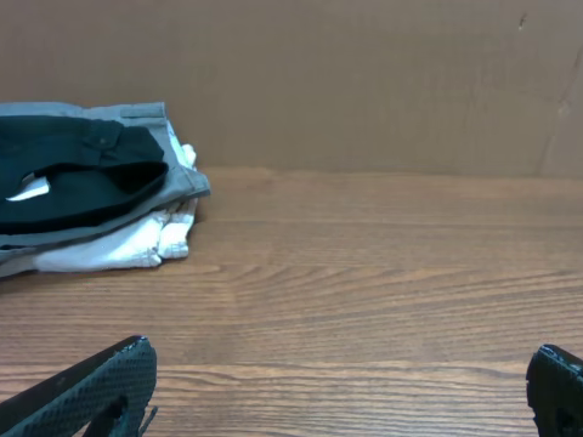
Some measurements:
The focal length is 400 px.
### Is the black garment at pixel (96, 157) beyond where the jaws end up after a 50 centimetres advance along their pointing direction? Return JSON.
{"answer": false}

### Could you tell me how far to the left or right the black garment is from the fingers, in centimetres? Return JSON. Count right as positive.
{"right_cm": -23.8}

